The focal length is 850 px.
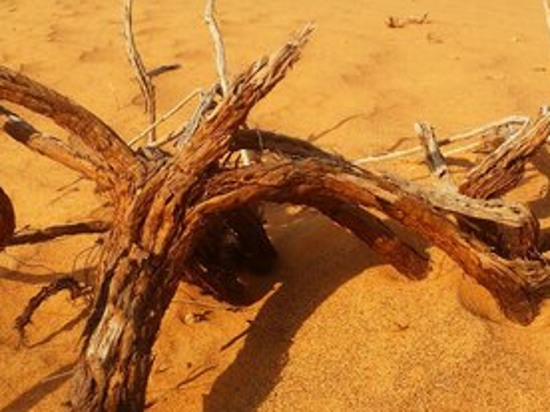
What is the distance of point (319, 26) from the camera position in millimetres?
4919

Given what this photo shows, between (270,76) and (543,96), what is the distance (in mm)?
2476

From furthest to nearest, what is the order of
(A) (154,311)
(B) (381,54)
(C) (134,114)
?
1. (B) (381,54)
2. (C) (134,114)
3. (A) (154,311)

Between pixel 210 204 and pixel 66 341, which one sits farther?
pixel 66 341

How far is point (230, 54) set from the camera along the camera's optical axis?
429 centimetres

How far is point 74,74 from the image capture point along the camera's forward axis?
387cm

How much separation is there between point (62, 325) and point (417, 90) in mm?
2168

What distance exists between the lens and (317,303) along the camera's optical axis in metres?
1.80

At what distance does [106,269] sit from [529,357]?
0.84 m

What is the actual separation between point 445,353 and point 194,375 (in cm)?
49

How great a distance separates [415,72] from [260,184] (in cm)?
262

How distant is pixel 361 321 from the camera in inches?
68.3

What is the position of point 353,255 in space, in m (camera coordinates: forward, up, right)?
(1.92, -0.11, 0.18)

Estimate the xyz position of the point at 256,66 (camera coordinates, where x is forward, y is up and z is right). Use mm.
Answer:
(1268, 210, -28)

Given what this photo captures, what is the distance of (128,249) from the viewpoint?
1298 millimetres

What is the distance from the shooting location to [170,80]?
12.7 ft

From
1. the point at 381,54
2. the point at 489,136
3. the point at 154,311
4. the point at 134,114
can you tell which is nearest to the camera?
the point at 154,311

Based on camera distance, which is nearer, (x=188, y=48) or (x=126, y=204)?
(x=126, y=204)

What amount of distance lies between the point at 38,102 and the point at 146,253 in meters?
0.28

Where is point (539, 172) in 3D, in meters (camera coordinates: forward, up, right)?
(2.29, 0.09, 0.72)

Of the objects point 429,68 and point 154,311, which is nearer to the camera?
point 154,311

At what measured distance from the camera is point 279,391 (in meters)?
1.58

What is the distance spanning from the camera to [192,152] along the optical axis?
1.33m
